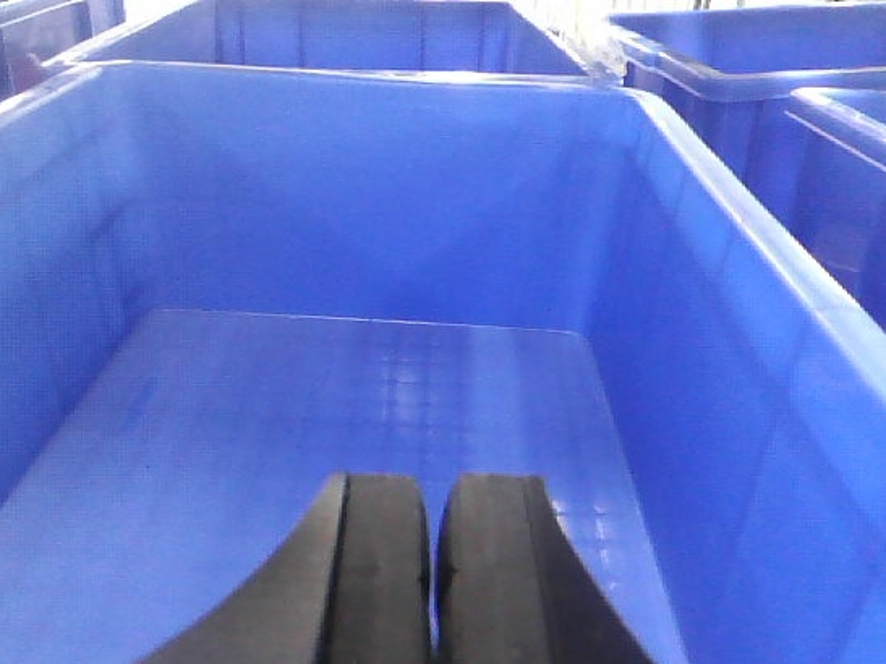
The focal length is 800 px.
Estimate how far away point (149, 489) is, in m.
0.38
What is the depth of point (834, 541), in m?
0.21
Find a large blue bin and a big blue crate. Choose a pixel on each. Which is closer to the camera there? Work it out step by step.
Large blue bin: pixel (204, 290), depth ≈ 52.3 cm
Big blue crate: pixel (269, 33), depth ≈ 91.0 cm
Comparison: 52.3 < 91.0
Closer: large blue bin
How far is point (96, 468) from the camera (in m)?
0.39
